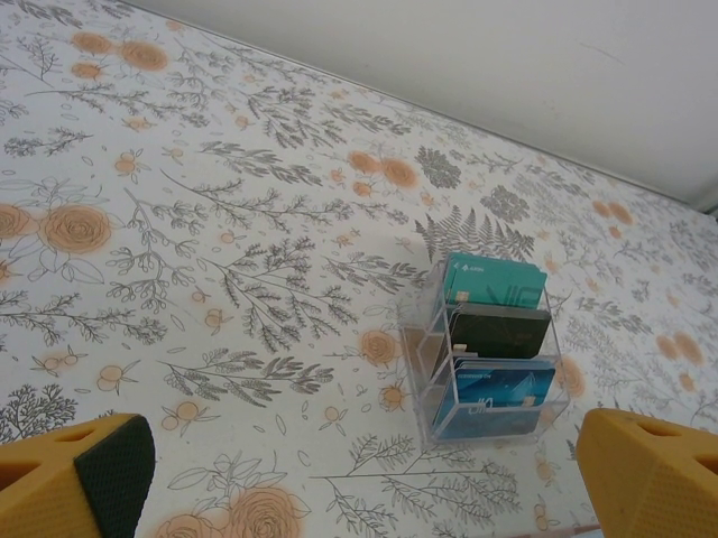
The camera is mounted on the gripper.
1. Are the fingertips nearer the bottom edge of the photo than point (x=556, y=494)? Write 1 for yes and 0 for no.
0
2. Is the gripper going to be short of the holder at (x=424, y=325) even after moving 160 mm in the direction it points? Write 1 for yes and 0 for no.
1
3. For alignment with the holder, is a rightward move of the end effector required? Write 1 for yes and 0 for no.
1
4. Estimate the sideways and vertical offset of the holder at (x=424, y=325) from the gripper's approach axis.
right by 47 mm and down by 103 mm
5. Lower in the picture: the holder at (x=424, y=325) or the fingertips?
the fingertips
